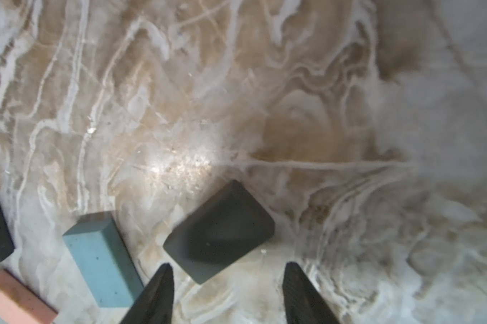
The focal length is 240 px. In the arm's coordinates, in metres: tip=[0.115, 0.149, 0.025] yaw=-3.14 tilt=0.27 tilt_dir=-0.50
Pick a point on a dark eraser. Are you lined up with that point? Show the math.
Dark eraser: pixel (219, 230)
Going straight down, the gripper lands at: (235, 261)
Gap right in the image ≈ -0.007 m
Gap up in the image ≈ 0.013 m
Image right, in the arm's axes = (cos(yaw), sin(yaw)) = (cos(-3.14), sin(-3.14)) = (-1.000, -0.002)
Image up, in the arm's axes = (-sin(yaw), cos(yaw)) = (0.002, -1.000)
Move = gap right × image right + gap up × image up = -0.007 × (-1.000, -0.002) + 0.013 × (0.002, -1.000) = (0.007, -0.013) m
Target = tip + move = (0.115, 0.149) + (0.007, -0.013) = (0.122, 0.136) m
Length of the move = √(0.007² + (-0.013)²) = 0.015 m
Lined up (within 0.02 m)? 0.015 < 0.02, so yes
